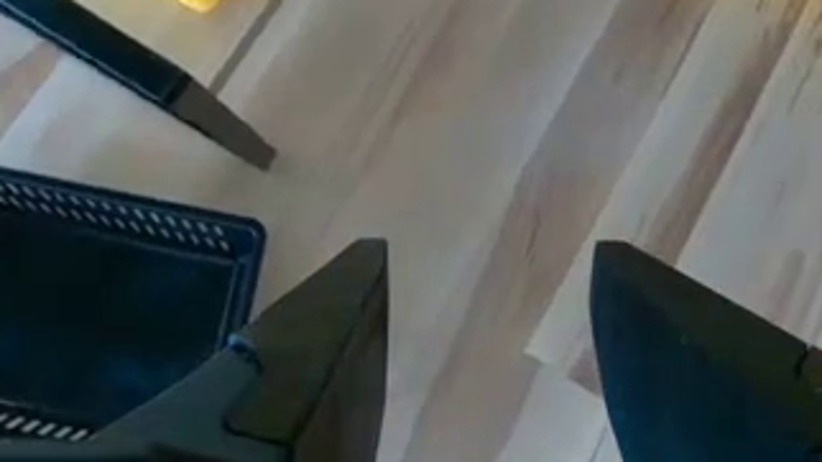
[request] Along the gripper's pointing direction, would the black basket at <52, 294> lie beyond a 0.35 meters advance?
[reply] Nope.
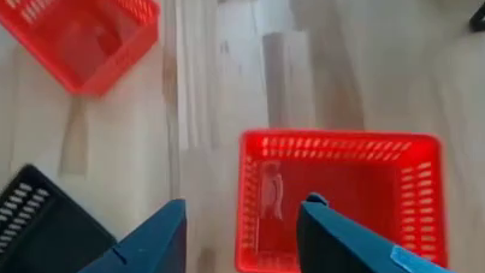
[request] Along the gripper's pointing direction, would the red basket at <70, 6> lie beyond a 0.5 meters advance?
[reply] Nope.
